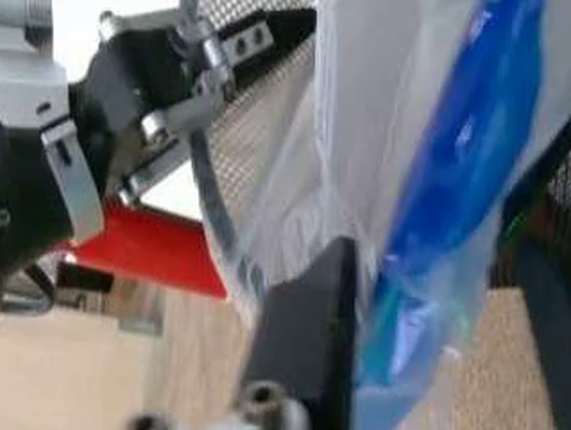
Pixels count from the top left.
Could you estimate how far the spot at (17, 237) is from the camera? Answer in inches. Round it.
9 inches
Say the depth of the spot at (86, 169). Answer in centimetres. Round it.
25 centimetres
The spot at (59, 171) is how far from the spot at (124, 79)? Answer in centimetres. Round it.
4 centimetres
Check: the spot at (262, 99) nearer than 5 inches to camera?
No
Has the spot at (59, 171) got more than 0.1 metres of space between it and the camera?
Yes
